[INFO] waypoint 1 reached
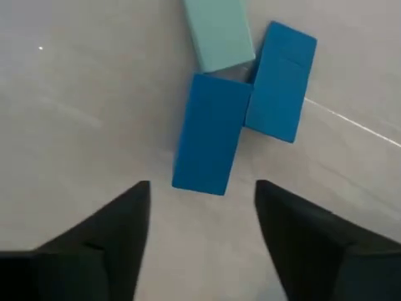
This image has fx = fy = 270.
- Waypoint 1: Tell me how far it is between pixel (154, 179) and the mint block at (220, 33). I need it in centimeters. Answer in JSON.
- {"answer_cm": 9.6}
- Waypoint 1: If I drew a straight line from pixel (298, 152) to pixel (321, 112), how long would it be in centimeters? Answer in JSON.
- {"answer_cm": 2.8}
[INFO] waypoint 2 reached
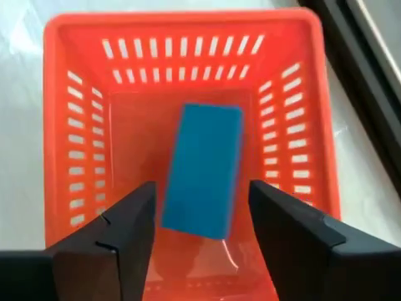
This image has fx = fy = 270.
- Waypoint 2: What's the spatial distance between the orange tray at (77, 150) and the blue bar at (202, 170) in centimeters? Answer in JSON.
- {"answer_cm": 5.8}
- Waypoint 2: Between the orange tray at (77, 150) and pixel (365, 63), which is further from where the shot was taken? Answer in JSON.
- {"answer": "pixel (365, 63)"}
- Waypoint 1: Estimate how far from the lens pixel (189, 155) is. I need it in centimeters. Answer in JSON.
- {"answer_cm": 12.8}
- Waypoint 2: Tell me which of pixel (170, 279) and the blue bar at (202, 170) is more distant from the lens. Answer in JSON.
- {"answer": "pixel (170, 279)"}
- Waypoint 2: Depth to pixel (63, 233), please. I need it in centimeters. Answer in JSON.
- {"answer_cm": 10.2}
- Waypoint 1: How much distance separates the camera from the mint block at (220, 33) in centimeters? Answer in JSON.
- {"answer_cm": 14.8}
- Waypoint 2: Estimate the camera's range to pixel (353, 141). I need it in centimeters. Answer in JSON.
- {"answer_cm": 17.7}
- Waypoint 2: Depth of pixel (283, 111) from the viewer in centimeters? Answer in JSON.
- {"answer_cm": 14.3}
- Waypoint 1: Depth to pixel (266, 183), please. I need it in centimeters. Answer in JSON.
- {"answer_cm": 10.5}
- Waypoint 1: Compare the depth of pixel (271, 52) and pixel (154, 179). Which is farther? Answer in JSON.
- {"answer": "pixel (154, 179)"}
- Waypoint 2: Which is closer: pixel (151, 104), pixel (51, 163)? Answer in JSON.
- {"answer": "pixel (51, 163)"}
